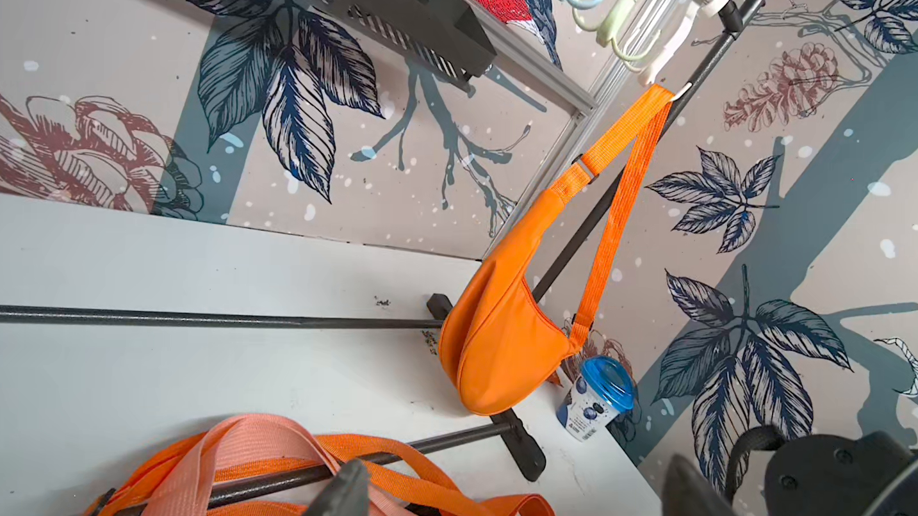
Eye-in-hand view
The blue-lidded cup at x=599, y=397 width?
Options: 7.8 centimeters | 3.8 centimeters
7.8 centimeters
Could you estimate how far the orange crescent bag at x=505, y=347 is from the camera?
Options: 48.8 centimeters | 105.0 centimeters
48.8 centimeters
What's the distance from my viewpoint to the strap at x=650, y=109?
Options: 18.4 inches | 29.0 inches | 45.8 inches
18.4 inches
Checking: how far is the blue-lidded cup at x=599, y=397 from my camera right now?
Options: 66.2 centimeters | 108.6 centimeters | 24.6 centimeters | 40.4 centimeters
66.2 centimeters
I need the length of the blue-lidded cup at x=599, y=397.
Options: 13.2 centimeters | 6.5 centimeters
13.2 centimeters
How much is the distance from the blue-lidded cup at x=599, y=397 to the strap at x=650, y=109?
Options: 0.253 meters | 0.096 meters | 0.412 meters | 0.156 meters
0.412 meters
